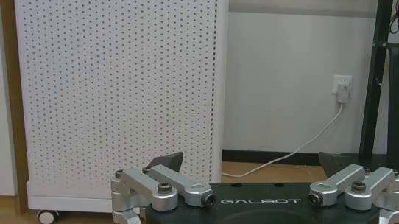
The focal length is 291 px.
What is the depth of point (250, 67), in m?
1.296
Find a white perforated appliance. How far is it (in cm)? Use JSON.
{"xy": [114, 50], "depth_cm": 76.5}
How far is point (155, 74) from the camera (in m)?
0.774
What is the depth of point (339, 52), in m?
1.279
